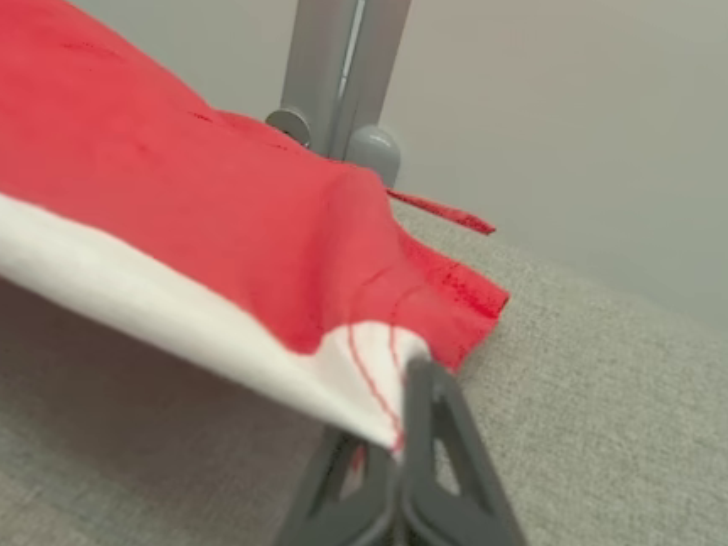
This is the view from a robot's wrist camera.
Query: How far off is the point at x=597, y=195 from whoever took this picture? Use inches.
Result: 21.8
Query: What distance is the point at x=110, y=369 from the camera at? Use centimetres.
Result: 17.0
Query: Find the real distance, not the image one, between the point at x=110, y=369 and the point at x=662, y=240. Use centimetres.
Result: 45.6
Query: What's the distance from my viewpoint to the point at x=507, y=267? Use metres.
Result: 0.260
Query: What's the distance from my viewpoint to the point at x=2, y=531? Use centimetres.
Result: 13.4
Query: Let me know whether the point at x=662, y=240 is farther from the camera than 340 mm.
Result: Yep
